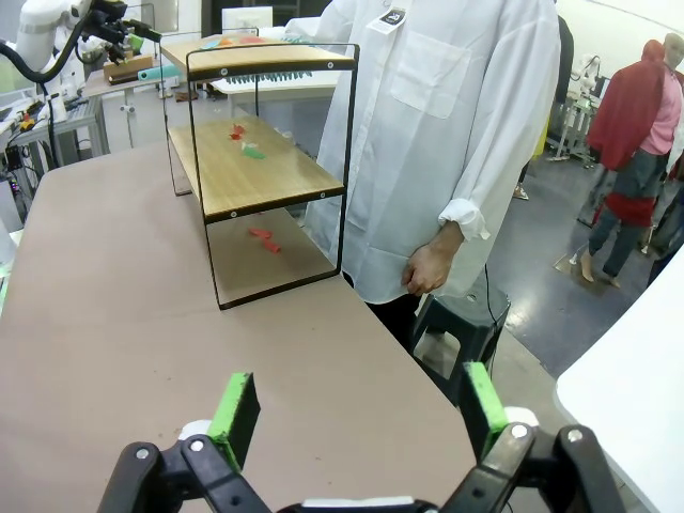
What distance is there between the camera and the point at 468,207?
65.6 centimetres

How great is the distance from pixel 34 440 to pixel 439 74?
2.678 feet

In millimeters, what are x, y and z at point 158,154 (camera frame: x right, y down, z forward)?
(-535, -325, 1010)

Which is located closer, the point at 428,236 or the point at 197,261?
the point at 197,261

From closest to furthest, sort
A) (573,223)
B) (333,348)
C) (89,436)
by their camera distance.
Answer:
(89,436), (333,348), (573,223)

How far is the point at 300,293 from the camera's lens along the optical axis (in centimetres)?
60.2

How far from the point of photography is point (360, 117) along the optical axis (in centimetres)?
72.3

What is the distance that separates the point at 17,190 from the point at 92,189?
5.821 feet

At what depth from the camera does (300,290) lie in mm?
608

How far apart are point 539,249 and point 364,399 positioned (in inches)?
89.26

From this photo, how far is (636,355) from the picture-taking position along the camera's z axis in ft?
1.72

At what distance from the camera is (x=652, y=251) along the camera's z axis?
2.48 m

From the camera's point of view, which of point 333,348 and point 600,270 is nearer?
point 333,348

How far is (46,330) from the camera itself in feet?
1.56

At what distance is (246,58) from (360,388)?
0.43 metres

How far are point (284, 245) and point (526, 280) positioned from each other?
178.9cm

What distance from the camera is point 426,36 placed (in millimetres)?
570

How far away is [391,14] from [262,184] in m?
0.41

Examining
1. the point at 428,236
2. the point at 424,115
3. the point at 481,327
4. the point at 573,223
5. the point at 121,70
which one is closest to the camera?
the point at 424,115

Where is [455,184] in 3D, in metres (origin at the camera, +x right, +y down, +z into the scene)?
(0.221, -0.158, 0.716)

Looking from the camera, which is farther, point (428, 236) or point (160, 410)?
point (428, 236)

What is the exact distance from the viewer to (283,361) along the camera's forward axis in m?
0.49

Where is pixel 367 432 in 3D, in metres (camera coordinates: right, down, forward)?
(0.029, 0.193, 0.418)
